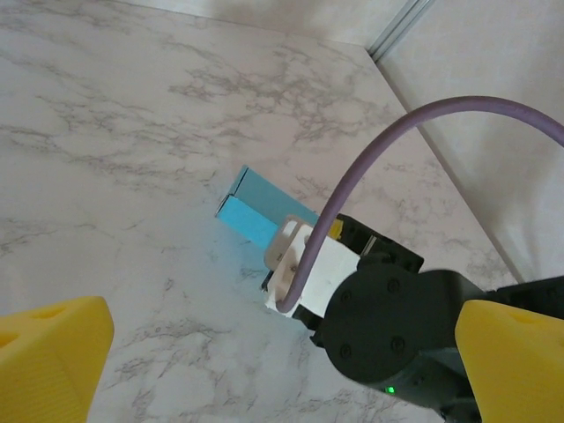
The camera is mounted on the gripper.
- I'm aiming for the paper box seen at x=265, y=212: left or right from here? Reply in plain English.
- To line up with the paper box seen at x=265, y=212, the gripper must shift left.
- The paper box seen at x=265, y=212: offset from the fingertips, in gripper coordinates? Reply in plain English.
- Using the gripper's own axes, the move from the fingertips to the paper box seen at x=265, y=212 is 0.9 in to the left, 5.2 in down and 11.2 in forward.
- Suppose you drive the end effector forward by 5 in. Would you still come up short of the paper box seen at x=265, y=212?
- Yes
